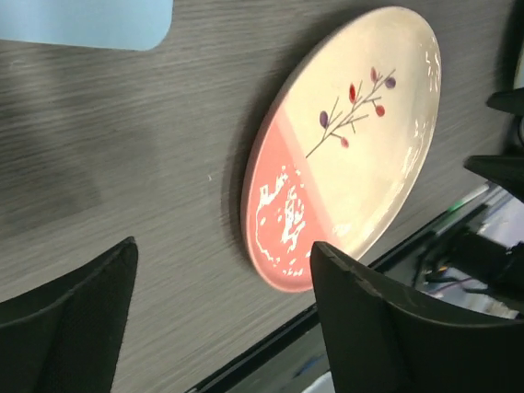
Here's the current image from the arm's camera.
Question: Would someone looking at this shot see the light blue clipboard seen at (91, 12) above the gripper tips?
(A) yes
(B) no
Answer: A

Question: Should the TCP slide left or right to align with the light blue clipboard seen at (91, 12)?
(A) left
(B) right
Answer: A

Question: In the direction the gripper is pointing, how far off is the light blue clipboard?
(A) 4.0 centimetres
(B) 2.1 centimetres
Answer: A

